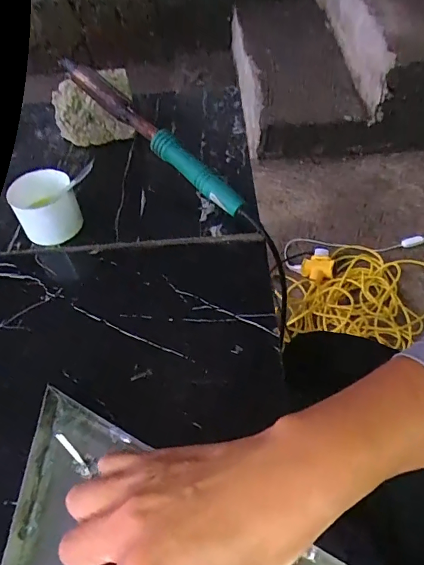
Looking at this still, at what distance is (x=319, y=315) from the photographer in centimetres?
104.8

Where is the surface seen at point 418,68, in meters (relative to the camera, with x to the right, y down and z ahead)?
(0.596, -0.616, 1.298)

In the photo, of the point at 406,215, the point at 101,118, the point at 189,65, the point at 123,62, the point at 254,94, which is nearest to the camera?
the point at 101,118

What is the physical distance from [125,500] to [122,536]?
0.057 ft

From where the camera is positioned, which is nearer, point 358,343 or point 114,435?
point 114,435

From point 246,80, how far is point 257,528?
1705 mm

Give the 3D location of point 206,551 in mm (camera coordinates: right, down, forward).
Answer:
(-2, 130, 217)

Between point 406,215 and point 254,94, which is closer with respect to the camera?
point 406,215

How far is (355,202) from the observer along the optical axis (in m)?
1.389

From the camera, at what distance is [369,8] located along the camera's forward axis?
1508 millimetres

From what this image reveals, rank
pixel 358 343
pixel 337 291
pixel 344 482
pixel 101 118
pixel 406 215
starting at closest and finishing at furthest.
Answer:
1. pixel 344 482
2. pixel 358 343
3. pixel 101 118
4. pixel 337 291
5. pixel 406 215

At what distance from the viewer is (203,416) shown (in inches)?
14.10

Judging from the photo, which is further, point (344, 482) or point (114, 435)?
point (114, 435)

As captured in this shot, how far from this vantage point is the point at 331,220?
4.487 feet

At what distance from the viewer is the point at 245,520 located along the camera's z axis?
22.4 cm

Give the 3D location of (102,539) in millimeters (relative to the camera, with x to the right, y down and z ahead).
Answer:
(-58, 135, 237)

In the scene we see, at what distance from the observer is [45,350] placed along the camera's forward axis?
40.6cm

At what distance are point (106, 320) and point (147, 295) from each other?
0.045 metres

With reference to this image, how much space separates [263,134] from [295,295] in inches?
24.82

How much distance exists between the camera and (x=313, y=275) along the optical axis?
1163mm

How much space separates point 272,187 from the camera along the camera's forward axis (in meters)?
1.452

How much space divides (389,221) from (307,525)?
126.4 centimetres

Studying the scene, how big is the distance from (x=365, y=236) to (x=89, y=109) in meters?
0.968
